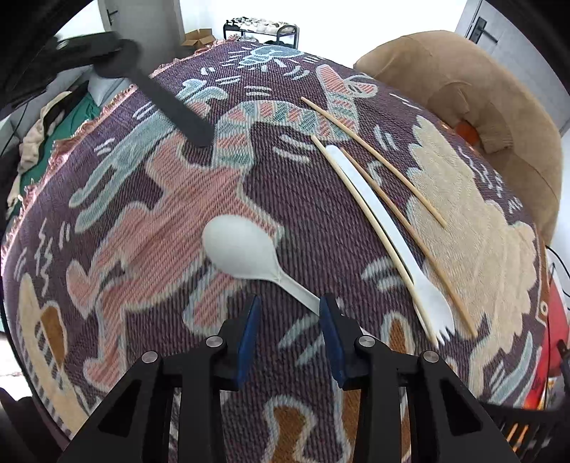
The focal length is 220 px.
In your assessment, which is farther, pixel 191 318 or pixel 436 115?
pixel 436 115

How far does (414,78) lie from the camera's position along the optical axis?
0.289 meters

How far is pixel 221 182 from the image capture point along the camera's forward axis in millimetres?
153

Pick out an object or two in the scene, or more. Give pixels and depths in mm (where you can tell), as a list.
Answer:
- patterned cloth (149, 199): 146 mm
- white plastic spoon (242, 249): 136 mm
- black slotted basket (527, 434)
- white fork (385, 228): 143 mm
- tan padded chair (480, 89)

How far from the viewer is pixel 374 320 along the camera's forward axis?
126 millimetres

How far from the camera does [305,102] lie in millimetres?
195

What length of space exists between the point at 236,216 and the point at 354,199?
0.086 m

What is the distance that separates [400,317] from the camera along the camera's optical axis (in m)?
0.127

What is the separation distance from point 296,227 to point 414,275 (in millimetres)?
88

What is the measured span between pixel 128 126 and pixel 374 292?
29.8cm

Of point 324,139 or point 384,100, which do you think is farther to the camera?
point 384,100

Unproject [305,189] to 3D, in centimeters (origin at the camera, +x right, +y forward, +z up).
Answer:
(1.3, 15.6, 4.1)

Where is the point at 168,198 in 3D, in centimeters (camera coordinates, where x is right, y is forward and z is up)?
(-9.1, 14.6, 3.5)

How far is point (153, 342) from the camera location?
11.1 centimetres

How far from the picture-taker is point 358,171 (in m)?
0.165

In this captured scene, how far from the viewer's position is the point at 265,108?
0.618 ft

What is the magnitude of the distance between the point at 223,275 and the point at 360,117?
20.3 centimetres
